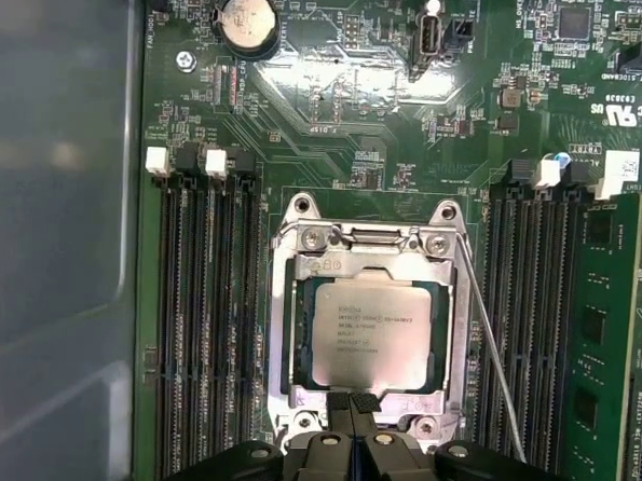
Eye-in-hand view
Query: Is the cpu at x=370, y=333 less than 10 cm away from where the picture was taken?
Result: Nope.
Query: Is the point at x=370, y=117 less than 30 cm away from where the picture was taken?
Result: Yep.
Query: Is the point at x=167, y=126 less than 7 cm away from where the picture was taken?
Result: Nope.
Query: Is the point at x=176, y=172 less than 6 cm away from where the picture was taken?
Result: Nope.
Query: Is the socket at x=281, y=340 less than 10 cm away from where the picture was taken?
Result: Nope.
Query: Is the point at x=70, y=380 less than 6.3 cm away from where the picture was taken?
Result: Nope.
